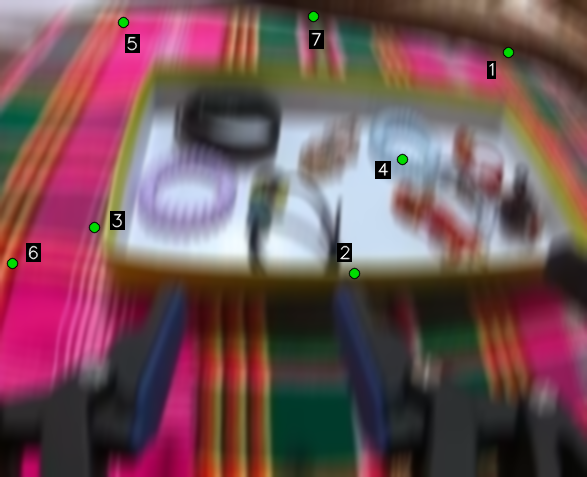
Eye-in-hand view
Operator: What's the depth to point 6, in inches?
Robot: 6.8 inches.
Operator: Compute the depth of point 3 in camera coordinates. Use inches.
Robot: 7.8 inches.
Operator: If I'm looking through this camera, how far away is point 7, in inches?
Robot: 18.3 inches.
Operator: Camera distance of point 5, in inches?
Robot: 12.5 inches.
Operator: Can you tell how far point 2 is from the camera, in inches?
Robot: 7.0 inches.
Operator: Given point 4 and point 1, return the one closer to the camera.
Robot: Point 4.
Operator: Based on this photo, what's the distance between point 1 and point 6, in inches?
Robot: 24.9 inches.
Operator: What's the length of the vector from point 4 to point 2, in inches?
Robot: 4.3 inches.
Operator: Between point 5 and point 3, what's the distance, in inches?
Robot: 9.2 inches.
